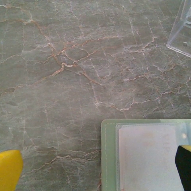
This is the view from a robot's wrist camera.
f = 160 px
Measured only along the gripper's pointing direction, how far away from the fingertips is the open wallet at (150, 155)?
approximately 0.034 meters
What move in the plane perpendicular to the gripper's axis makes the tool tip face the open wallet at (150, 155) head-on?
0.047 meters to the right; 0.037 meters down
